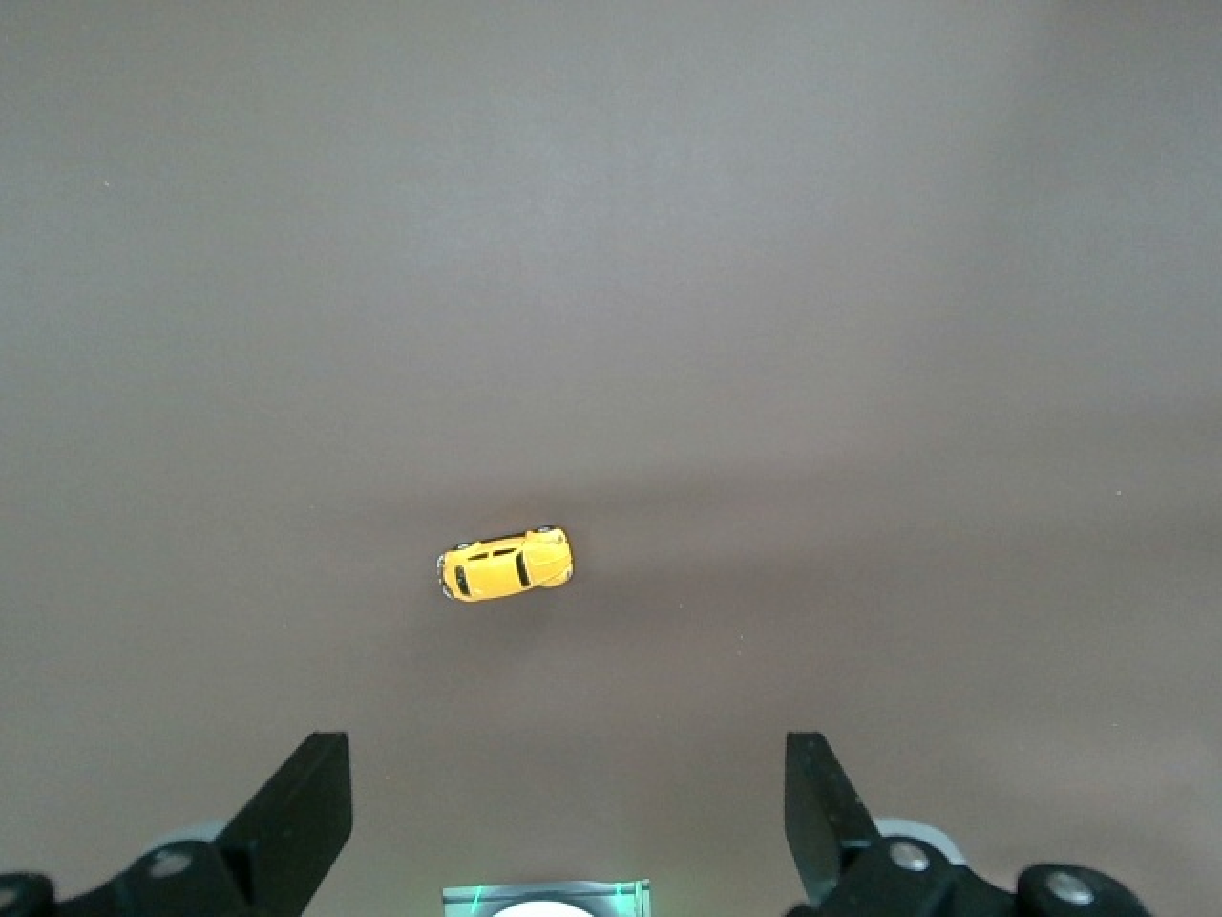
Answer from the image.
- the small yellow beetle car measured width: 48 mm
